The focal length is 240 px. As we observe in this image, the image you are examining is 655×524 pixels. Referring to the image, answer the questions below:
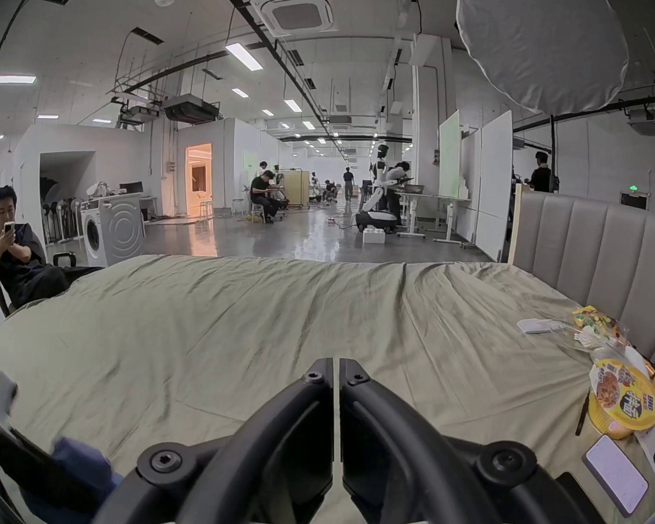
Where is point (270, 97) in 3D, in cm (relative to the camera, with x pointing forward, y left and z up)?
(646.0, 187.5, 518.9)

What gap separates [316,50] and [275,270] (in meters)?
7.070

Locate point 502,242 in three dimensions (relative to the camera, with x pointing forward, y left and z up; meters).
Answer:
(2.198, -1.901, 0.209)

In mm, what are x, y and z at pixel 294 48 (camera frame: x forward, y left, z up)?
(4872, 977, 5775)

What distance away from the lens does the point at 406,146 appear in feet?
21.288

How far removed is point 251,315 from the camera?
570mm

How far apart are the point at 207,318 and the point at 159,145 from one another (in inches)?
313.09

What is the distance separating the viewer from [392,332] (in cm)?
50.6

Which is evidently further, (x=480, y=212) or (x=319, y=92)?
(x=319, y=92)

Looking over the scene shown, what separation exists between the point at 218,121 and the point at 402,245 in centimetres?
655.6

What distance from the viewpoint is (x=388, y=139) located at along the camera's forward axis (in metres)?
6.514

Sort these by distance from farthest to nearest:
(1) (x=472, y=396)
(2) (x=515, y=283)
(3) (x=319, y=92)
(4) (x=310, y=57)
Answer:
(3) (x=319, y=92) → (4) (x=310, y=57) → (2) (x=515, y=283) → (1) (x=472, y=396)

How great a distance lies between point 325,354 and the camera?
0.443 meters

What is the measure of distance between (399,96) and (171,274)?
293.37 inches

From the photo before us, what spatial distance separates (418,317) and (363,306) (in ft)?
0.480

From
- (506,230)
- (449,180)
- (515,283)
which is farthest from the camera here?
(449,180)

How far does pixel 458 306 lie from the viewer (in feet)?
1.948

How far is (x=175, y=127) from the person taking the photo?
19.809 feet

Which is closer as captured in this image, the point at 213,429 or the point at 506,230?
the point at 213,429

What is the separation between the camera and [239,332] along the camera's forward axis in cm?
50.2

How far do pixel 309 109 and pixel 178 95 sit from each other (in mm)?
4187

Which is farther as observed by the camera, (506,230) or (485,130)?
(485,130)

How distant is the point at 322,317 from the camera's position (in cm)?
57.4
